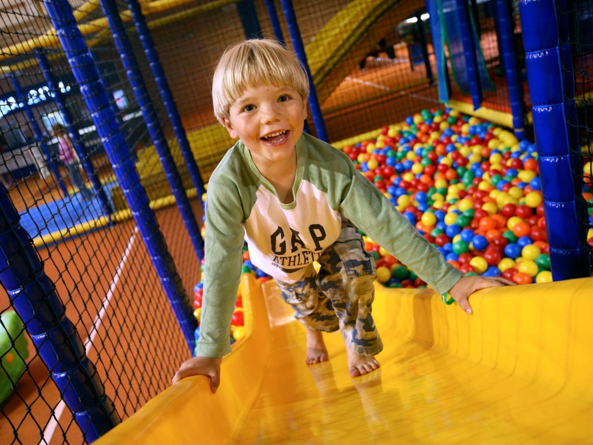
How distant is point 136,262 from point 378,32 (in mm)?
3127

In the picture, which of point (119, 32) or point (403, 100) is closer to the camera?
point (119, 32)

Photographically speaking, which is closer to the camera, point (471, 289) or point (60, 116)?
point (471, 289)

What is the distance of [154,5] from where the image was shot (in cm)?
373

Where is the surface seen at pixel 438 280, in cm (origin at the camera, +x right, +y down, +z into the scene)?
(32, 13, 110)

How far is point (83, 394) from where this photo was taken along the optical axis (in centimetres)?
124

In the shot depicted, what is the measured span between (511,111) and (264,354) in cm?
239

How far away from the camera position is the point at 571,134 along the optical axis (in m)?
1.24

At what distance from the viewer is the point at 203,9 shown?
15.1 ft

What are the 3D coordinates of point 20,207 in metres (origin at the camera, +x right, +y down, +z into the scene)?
(-3.69, -0.20, 6.50)

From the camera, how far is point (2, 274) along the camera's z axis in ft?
3.56

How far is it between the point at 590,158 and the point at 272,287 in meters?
1.41

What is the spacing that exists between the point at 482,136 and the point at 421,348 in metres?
2.53

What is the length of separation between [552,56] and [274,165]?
0.69m

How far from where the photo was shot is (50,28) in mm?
2541

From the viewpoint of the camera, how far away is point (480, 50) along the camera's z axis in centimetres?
370

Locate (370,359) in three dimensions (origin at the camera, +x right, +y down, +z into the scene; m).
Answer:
(0.21, 0.39, 1.40)

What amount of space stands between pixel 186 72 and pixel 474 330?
7.54 meters

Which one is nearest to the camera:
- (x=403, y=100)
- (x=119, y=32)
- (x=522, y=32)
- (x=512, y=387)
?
(x=512, y=387)

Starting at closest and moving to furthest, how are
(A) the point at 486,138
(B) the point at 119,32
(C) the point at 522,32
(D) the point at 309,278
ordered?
(C) the point at 522,32
(D) the point at 309,278
(B) the point at 119,32
(A) the point at 486,138

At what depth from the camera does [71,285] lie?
372cm

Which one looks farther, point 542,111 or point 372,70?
point 372,70

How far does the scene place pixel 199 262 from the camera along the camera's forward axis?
11.9ft
